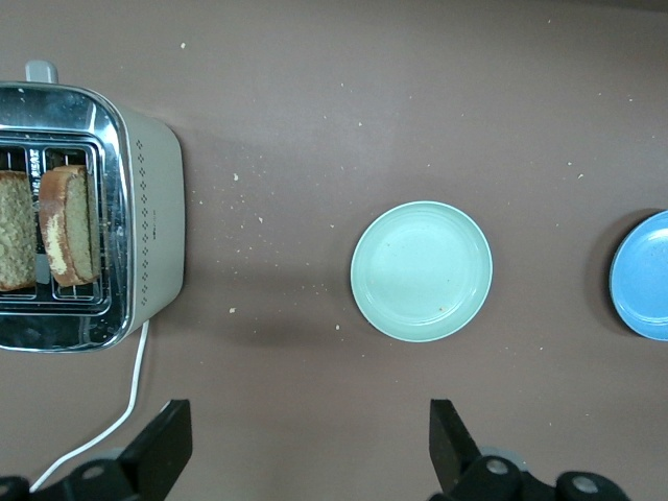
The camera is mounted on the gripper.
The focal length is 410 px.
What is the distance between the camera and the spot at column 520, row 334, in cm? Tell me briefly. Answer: About 60.4 cm from the camera.
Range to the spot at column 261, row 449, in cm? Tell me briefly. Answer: Roughly 60.8 cm from the viewpoint.
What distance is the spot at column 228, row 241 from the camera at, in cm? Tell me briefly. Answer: Roughly 55.5 cm.
